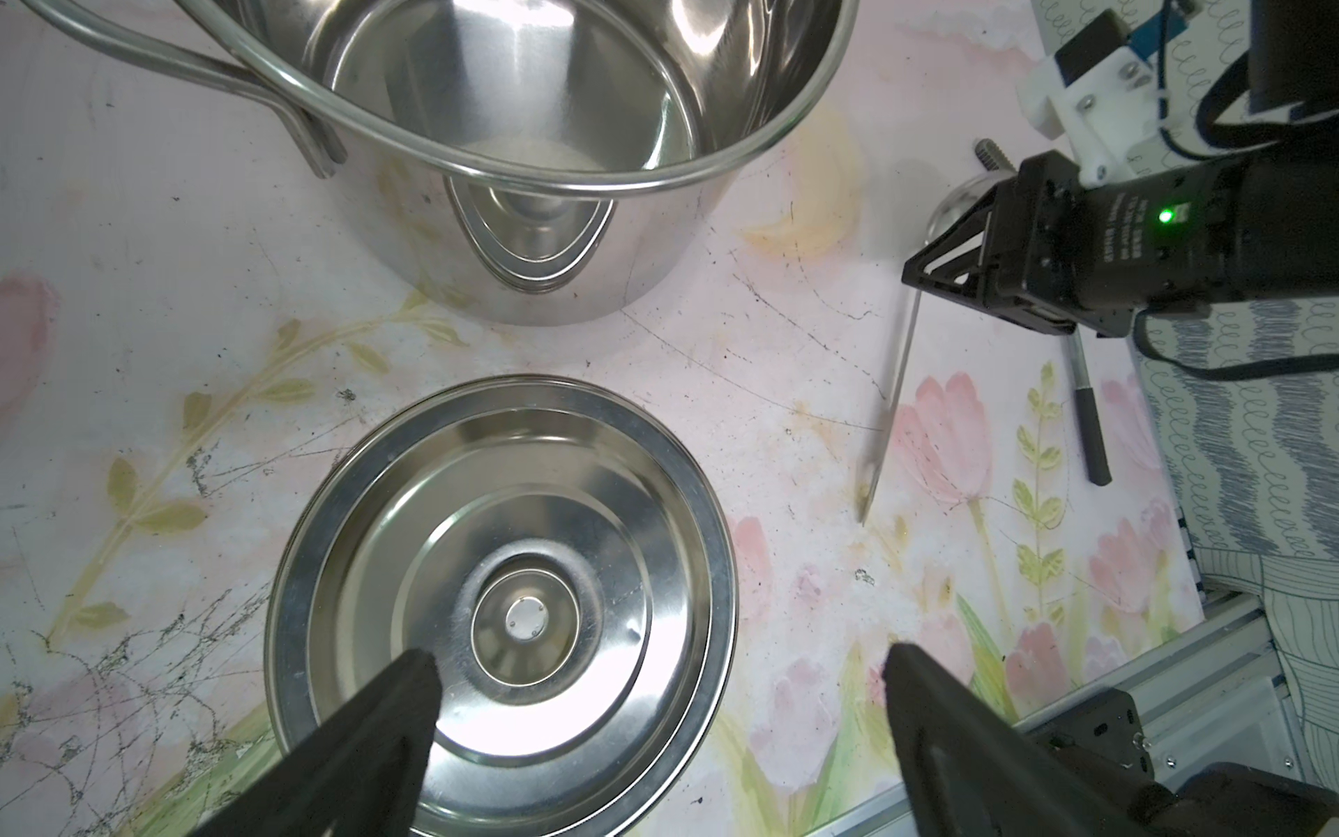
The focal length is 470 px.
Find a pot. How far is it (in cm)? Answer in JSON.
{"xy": [527, 141], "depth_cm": 32.2}
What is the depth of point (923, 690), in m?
0.082
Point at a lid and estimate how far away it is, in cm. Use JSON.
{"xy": [513, 536], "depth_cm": 27.1}
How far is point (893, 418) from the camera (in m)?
0.374
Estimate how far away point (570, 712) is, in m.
0.265
